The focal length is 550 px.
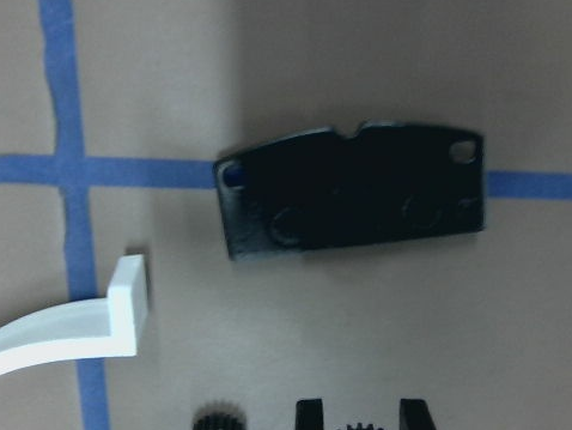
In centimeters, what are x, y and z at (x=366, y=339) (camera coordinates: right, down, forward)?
(3.1, 4.7, 20.8)

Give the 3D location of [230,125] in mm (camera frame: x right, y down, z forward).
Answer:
(-18, -29, 183)

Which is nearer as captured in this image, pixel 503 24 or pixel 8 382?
pixel 503 24

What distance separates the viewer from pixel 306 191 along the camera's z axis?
0.584ft

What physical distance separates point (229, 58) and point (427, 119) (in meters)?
0.068

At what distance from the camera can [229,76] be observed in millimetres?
179

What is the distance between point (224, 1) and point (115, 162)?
0.202ft

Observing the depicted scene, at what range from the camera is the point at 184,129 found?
0.183 meters

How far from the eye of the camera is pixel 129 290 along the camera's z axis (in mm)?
170

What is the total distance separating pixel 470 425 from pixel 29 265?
0.179 m

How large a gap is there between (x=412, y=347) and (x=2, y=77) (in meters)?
0.167

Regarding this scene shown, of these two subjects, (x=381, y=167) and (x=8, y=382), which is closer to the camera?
(x=381, y=167)

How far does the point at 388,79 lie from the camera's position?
0.181m

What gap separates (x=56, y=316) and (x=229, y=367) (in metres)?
0.063

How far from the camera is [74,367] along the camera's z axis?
0.675 ft

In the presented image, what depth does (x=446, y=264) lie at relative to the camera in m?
0.200

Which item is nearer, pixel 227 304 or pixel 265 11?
pixel 265 11

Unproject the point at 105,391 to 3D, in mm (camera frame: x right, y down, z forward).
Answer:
(-67, 66, 209)

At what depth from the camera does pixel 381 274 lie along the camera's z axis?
0.200 metres

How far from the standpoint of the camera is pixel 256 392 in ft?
0.697
